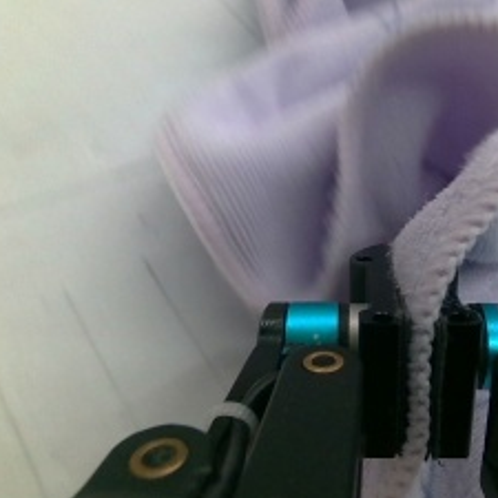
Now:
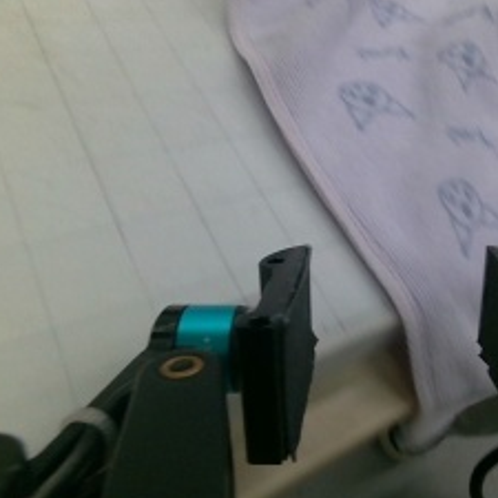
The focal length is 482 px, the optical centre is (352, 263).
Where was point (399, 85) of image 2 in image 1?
out of view
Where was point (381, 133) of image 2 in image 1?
out of view
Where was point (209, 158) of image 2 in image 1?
out of view
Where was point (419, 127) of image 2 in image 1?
out of view
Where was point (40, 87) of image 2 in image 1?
out of view
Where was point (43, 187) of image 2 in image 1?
out of view
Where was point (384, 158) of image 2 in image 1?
out of view
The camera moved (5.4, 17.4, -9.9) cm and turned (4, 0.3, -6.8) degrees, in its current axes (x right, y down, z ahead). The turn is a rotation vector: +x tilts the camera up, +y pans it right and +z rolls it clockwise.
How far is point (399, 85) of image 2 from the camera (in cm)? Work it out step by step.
In image 1: out of view, so can't triangulate
Depth by eye ≈ 20.1 cm
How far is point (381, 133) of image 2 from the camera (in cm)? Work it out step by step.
In image 1: out of view, so can't triangulate
Depth by eye ≈ 17.7 cm
